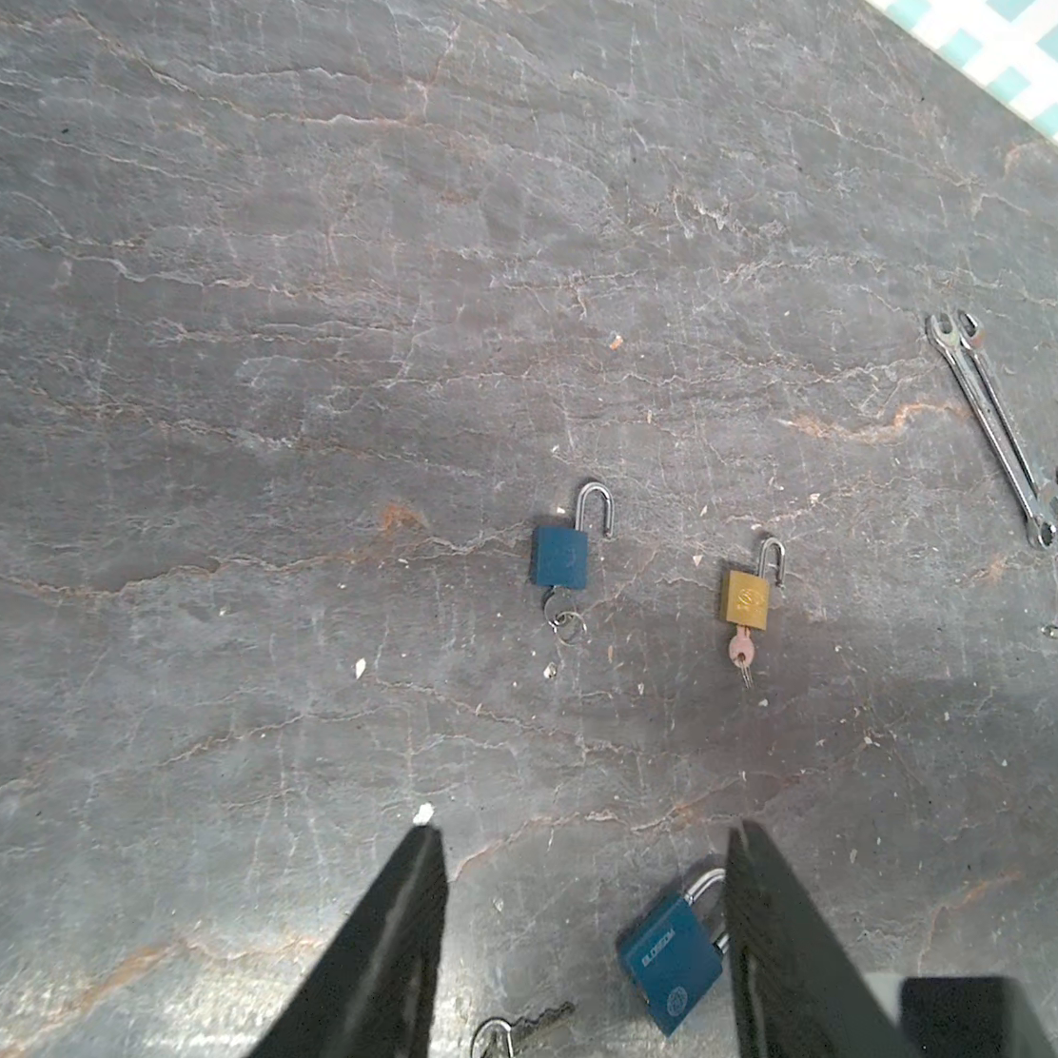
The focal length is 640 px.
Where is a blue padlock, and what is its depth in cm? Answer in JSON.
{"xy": [558, 560], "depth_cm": 28.4}
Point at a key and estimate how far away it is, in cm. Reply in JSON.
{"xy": [501, 1040], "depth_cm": 24.7}
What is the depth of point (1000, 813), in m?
0.377
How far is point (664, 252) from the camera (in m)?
0.354
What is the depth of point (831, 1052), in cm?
5.9
